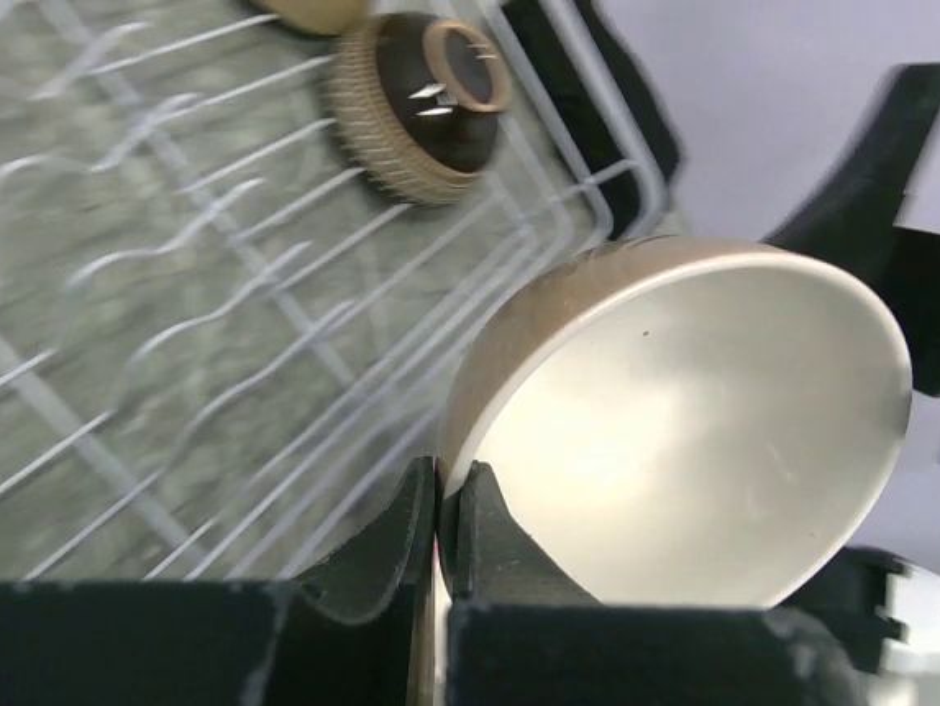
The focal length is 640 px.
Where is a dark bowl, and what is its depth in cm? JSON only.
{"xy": [417, 82], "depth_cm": 32.6}
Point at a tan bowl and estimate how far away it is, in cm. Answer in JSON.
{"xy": [684, 406], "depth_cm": 18.1}
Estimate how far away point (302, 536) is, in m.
0.33
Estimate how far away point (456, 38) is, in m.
0.34
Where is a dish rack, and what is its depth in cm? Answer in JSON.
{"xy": [217, 337], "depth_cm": 31.3}
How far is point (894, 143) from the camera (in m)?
0.20
